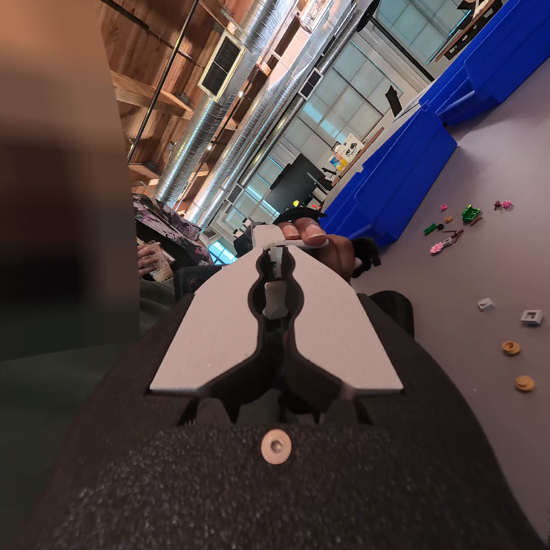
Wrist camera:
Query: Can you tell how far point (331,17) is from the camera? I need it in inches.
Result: 184.7 in
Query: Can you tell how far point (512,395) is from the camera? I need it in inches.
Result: 5.4 in
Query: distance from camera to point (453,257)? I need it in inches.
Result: 10.2 in
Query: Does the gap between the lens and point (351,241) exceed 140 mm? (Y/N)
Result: Y
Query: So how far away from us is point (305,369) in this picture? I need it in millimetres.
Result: 70 mm
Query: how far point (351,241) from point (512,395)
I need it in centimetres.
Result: 15.5 cm
